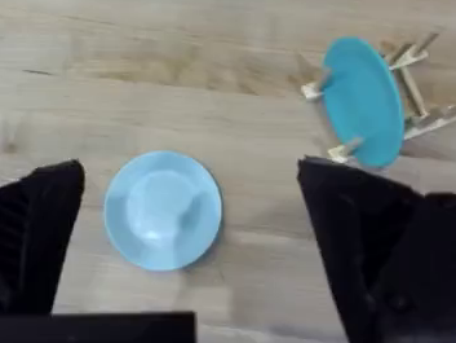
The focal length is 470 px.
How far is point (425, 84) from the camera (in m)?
0.47
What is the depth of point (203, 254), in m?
0.45
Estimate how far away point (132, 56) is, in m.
0.50
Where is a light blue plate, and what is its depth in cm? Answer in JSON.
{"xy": [163, 201], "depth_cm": 45.9}
